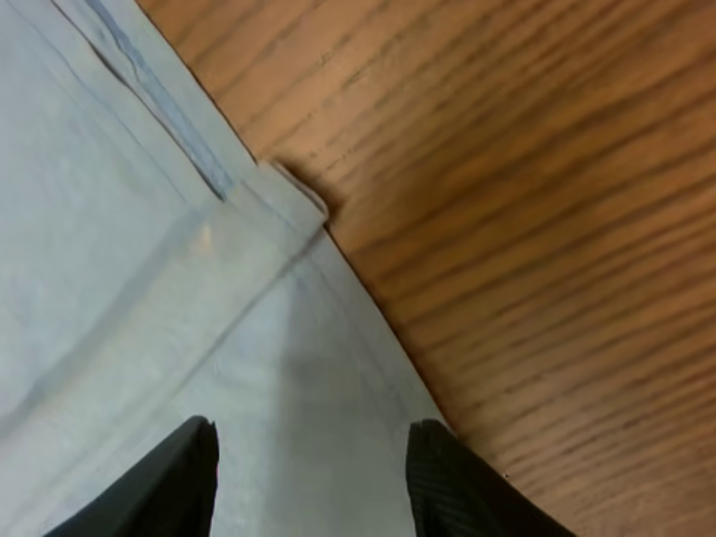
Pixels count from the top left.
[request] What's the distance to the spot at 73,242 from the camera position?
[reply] 148 mm
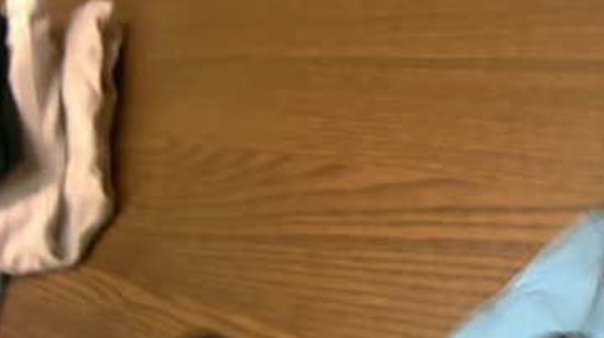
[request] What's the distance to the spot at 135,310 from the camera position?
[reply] 418 mm
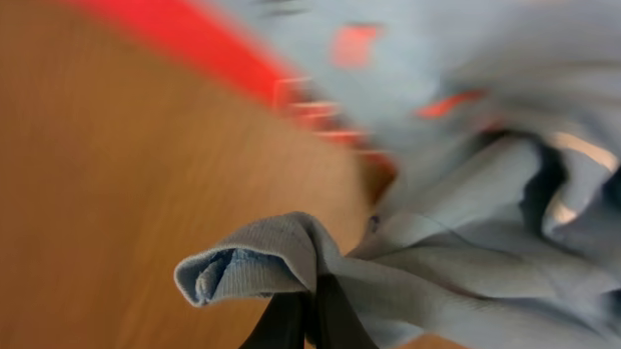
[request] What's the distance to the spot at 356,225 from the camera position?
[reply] 192 mm
